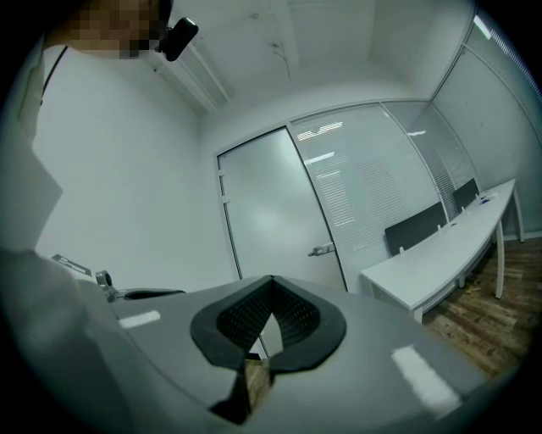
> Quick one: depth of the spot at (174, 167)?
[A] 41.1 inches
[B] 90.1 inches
[A] 41.1 inches
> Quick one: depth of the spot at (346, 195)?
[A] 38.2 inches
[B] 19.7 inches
[A] 38.2 inches
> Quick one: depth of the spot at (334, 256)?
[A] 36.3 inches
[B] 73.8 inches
[A] 36.3 inches
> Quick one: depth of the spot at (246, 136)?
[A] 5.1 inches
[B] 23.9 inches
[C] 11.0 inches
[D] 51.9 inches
[D] 51.9 inches
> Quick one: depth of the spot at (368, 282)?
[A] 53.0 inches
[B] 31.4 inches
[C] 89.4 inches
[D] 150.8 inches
[B] 31.4 inches
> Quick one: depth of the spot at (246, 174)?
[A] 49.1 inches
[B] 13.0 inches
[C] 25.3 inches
[A] 49.1 inches
